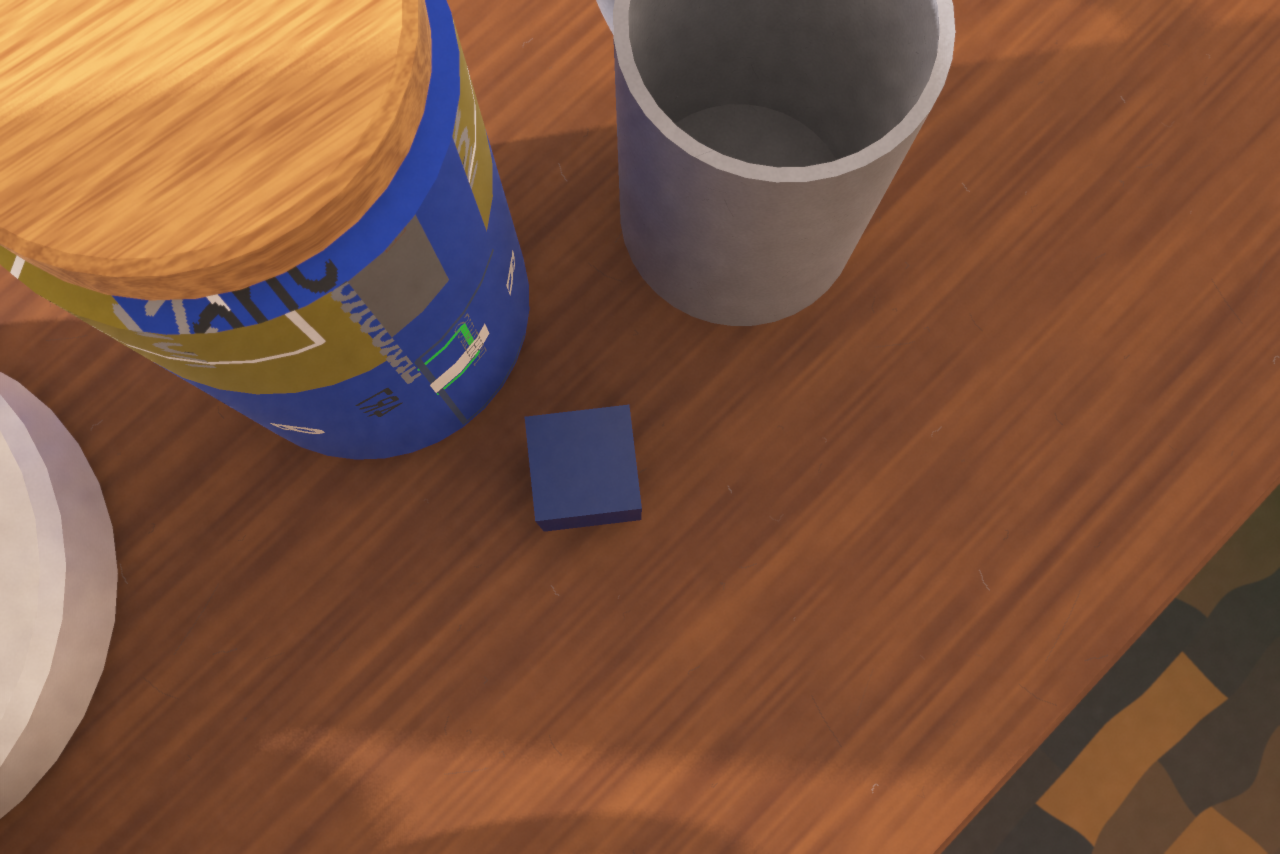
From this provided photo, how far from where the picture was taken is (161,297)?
0.17 metres

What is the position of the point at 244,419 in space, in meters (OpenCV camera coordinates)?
(-0.106, -0.002, 0.305)

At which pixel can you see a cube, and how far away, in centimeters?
[583, 468], 27.7 centimeters

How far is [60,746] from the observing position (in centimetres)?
28.2

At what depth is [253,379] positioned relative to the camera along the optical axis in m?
0.21

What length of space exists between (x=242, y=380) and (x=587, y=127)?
5.82 inches

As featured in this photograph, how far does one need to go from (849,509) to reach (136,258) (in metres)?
0.20

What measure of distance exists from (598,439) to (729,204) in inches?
2.92

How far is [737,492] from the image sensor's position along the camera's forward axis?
302mm

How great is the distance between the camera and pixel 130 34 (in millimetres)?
165

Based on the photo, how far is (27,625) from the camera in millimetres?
260

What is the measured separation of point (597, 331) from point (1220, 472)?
17.1cm

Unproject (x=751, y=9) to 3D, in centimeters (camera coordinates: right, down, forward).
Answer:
(2.7, -9.9, 27.0)

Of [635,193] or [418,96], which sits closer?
[418,96]

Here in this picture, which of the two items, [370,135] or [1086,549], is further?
[1086,549]

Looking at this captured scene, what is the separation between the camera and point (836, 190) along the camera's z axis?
22.2 cm

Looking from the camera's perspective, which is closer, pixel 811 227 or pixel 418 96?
pixel 418 96

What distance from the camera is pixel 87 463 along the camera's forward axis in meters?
0.30
